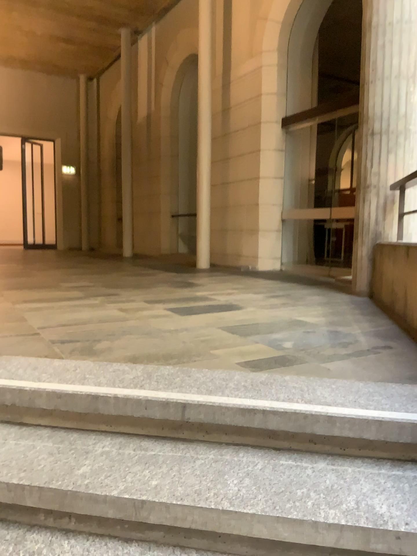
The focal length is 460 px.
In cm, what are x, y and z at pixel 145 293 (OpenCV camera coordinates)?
(-53, 18, 397)

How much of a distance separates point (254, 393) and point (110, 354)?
0.76 metres

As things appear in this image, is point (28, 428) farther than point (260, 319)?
No

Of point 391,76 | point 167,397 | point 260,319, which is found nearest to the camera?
point 167,397

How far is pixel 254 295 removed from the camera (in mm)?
3898

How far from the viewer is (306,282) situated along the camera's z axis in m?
4.80

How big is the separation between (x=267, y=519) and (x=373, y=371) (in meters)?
0.87

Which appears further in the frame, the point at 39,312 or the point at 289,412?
the point at 39,312

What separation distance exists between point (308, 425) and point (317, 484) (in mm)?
201

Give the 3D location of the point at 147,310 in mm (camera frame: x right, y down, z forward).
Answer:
(-408, 264, 3166)

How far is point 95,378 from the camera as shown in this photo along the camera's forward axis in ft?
5.68

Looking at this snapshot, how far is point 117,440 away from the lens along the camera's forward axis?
60.7 inches

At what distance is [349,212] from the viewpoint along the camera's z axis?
4363mm

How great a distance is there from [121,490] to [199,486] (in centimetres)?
21

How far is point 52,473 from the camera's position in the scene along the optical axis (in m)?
1.35

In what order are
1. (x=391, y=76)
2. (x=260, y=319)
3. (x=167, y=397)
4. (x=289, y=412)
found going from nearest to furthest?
(x=289, y=412)
(x=167, y=397)
(x=260, y=319)
(x=391, y=76)

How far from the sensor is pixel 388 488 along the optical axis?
4.18 feet

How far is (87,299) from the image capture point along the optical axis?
3.55 metres

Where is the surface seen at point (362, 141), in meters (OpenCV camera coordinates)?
(1.30, -1.10, 3.91)

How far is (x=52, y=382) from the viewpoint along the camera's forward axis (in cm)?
168

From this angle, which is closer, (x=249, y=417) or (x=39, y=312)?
(x=249, y=417)

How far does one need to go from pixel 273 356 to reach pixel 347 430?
652 mm

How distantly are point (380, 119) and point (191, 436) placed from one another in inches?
126
